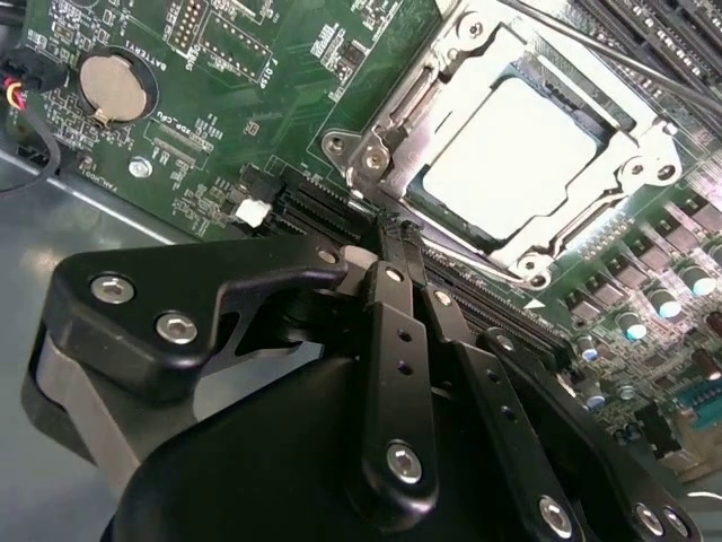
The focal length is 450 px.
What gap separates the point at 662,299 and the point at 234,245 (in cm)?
16.1

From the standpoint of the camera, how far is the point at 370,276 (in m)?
0.117

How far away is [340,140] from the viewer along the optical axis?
14.7 cm

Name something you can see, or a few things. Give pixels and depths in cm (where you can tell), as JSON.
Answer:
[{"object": "green motherboard", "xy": [247, 103], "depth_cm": 14.1}, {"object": "thin wire lever", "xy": [621, 57]}, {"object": "cpu cover", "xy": [390, 134], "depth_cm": 13.9}]

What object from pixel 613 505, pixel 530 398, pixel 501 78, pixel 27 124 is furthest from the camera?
pixel 27 124

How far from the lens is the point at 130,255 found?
7.9 centimetres

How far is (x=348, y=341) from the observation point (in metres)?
0.102

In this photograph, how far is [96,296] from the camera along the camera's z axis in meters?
0.068

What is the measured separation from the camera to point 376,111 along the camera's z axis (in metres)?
0.140

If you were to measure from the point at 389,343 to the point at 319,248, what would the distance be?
36mm

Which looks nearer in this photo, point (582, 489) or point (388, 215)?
point (582, 489)

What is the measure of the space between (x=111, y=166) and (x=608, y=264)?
18.5 cm

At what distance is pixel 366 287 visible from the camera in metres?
0.114

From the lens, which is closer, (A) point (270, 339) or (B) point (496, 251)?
(A) point (270, 339)

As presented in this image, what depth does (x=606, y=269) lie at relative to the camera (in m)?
0.169

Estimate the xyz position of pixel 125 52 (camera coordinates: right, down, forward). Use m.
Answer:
(-0.070, -0.065, 0.133)

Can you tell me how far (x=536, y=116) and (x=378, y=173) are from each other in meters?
0.050

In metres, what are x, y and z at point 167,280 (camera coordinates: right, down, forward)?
(-0.033, 0.002, 0.078)
